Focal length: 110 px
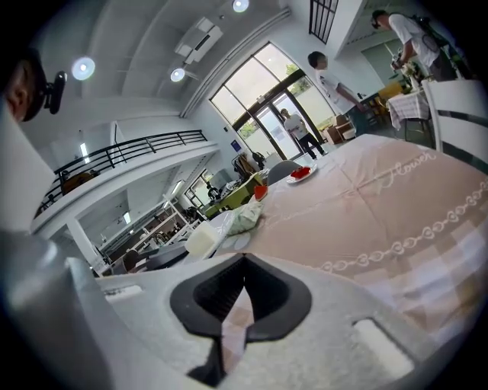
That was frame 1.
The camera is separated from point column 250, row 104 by 3.71 m.
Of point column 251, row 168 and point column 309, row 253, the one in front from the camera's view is point column 309, row 253.
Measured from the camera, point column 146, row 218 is 2.31 m away.
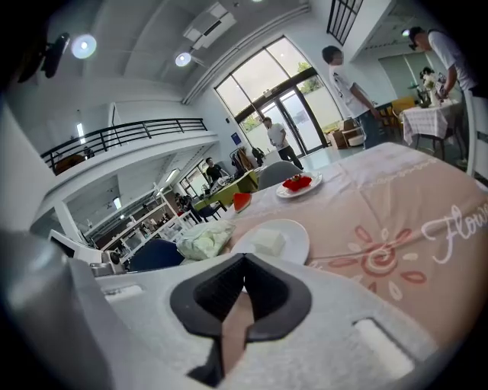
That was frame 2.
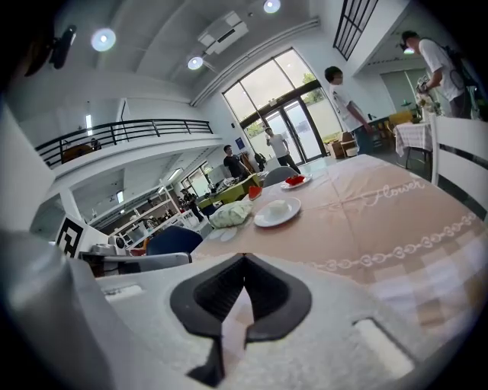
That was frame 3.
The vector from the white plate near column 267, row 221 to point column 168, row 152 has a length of 3.60 m.
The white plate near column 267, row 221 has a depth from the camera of 0.33 m.
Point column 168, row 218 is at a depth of 2.63 m.
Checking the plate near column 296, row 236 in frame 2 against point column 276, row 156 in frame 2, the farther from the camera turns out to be point column 276, row 156 in frame 2.
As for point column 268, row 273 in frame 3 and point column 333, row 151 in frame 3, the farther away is point column 333, row 151 in frame 3.
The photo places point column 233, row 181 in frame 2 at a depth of 1.73 m.
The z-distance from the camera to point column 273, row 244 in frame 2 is 0.17 m.
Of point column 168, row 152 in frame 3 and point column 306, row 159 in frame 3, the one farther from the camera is point column 306, row 159 in frame 3.
